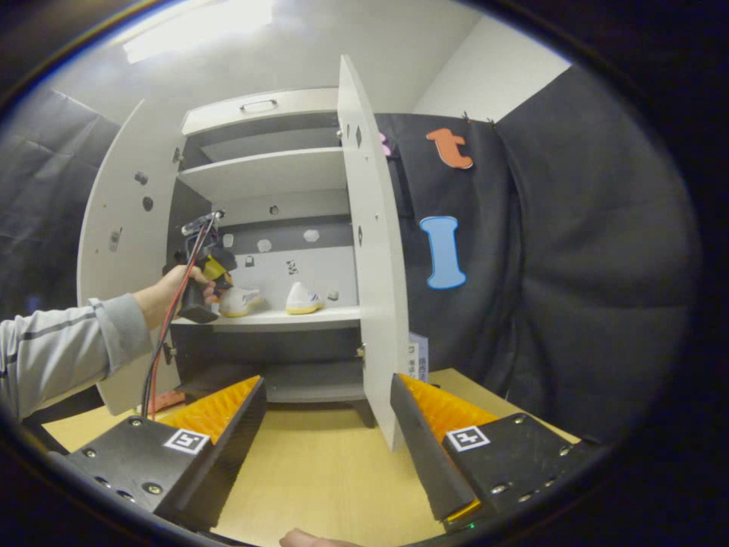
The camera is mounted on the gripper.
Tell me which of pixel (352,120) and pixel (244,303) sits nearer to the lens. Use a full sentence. For pixel (352,120) versus pixel (244,303), closer to the camera is pixel (352,120).
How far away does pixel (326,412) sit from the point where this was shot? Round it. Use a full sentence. The z-distance from the camera to pixel (326,412) is 52 centimeters.
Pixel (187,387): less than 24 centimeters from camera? no
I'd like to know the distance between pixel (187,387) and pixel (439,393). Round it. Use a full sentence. From pixel (187,387) to pixel (439,393) it is 56 centimeters.
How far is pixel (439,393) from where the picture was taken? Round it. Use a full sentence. From the lens, pixel (439,393) is about 12 centimeters away.
